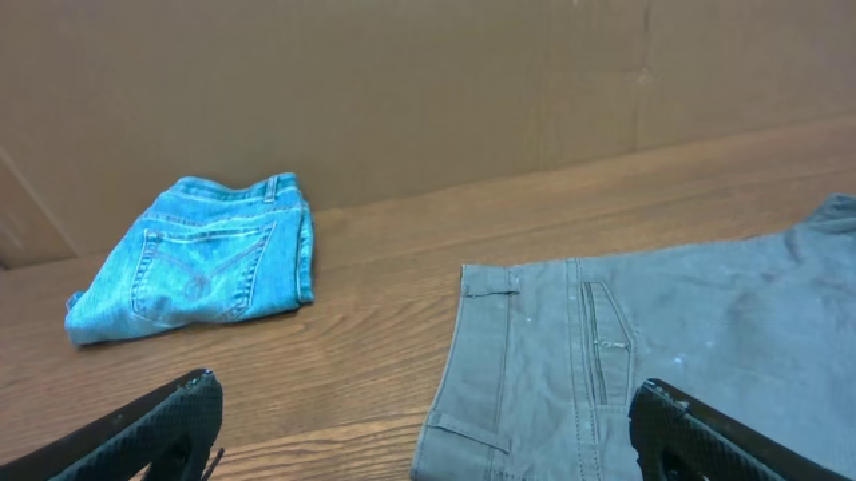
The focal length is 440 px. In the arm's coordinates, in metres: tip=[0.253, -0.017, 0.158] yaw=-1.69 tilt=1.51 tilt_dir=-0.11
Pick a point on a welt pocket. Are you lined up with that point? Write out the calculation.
Welt pocket: at (607, 334)
Where the gripper would land if lowered straight down: below the picture
Error right in the picture: about 0.115 m
Error up in the picture: about 0.190 m
Picture right, in the arm's axes = (cos(yaw), sin(yaw)) = (cos(-1.69), sin(-1.69)) = (-0.119, -0.993)
Picture up, in the arm's axes = (-sin(yaw), cos(yaw)) = (0.993, -0.119)
Move = error right * picture right + error up * picture up = 0.115 * (-0.119, -0.993) + 0.190 * (0.993, -0.119) = (0.175, -0.137) m
Target = tip + move = (0.253, -0.017) + (0.175, -0.137) = (0.428, -0.154) m
Length of the move = sqrt(0.175^2 + (-0.137)^2) = 0.222 m
Lined up (within 0.02 m)? 0.222 >= 0.02, so no
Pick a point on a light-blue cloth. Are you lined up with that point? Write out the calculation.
Light-blue cloth: at (209, 261)
Where the gripper would land if lowered straight down: below the picture
Error right in the picture: about -0.252 m
Error up in the picture: about 0.316 m
Picture right, in the arm's axes = (cos(yaw), sin(yaw)) = (cos(-1.69), sin(-1.69)) = (-0.119, -0.993)
Picture up, in the arm's axes = (-sin(yaw), cos(yaw)) = (0.993, -0.119)
Move = error right * picture right + error up * picture up = -0.252 * (-0.119, -0.993) + 0.316 * (0.993, -0.119) = (0.344, 0.213) m
Target = tip + move = (0.253, -0.017) + (0.344, 0.213) = (0.597, 0.196) m
Length of the move = sqrt(0.344^2 + 0.213^2) = 0.405 m
Lined up (within 0.02 m)? 0.405 >= 0.02, so no
